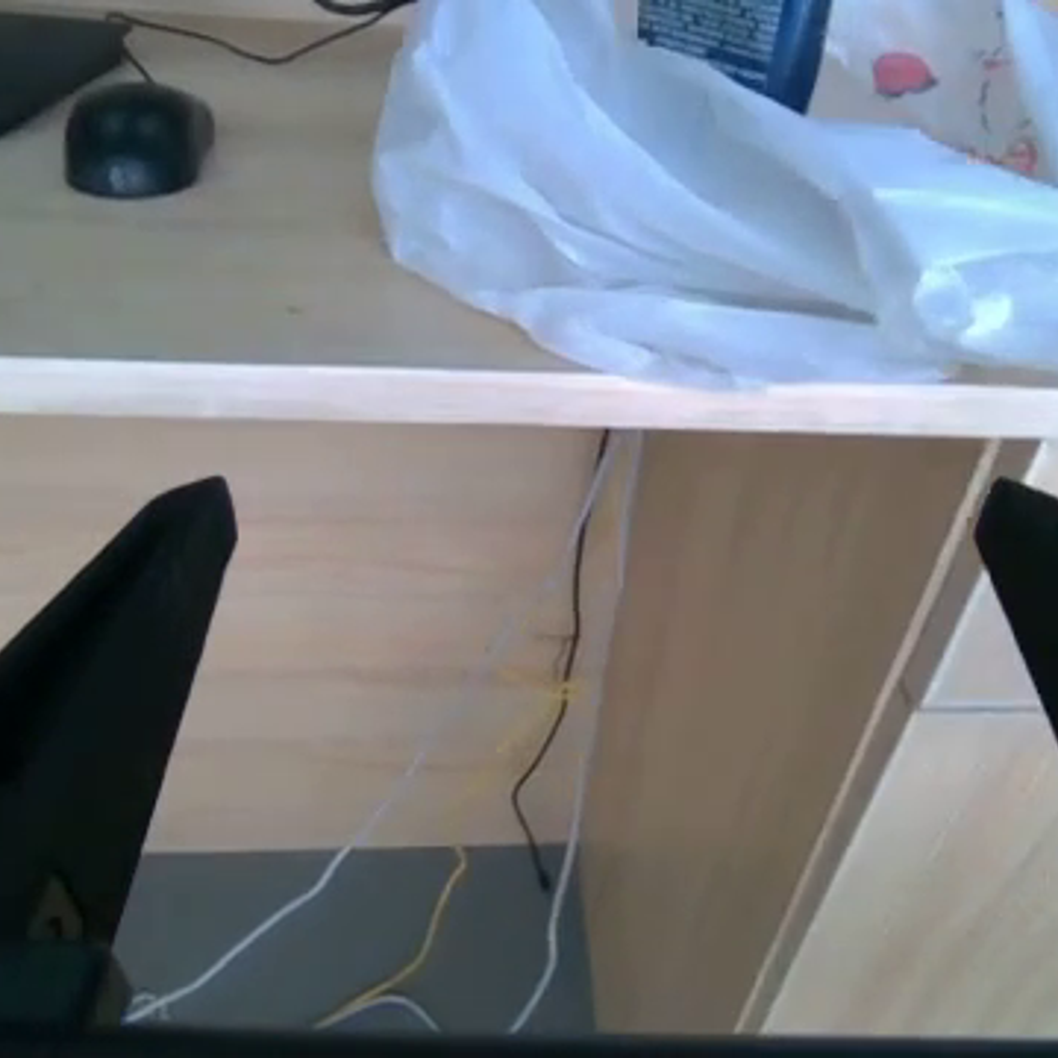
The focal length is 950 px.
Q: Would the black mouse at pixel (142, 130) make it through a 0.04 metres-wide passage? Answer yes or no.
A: no
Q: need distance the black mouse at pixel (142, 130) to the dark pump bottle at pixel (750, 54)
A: 0.24 metres
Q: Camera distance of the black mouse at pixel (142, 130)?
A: 0.38 metres
